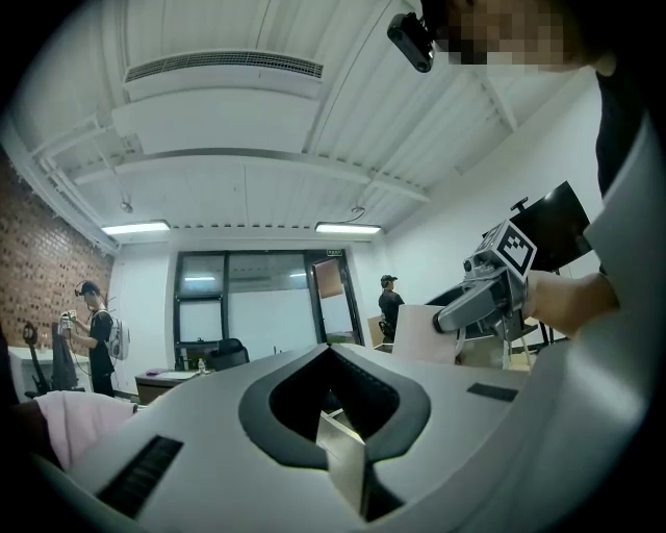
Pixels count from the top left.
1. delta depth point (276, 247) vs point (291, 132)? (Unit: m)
2.13 m more distance.
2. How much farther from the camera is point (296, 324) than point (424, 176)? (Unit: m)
Point (296, 324) sits 0.64 m further back.
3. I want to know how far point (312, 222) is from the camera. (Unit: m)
3.13 m or so.
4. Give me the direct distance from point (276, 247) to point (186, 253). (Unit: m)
It's about 1.86 m.
